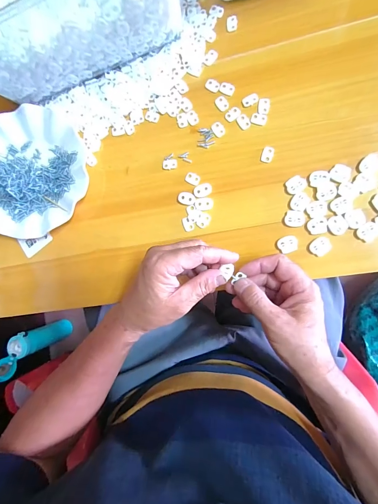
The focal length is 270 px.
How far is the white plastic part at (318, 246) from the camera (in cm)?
32.6
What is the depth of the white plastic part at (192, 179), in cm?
36.0
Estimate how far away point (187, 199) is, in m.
0.359
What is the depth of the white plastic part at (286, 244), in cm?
33.4
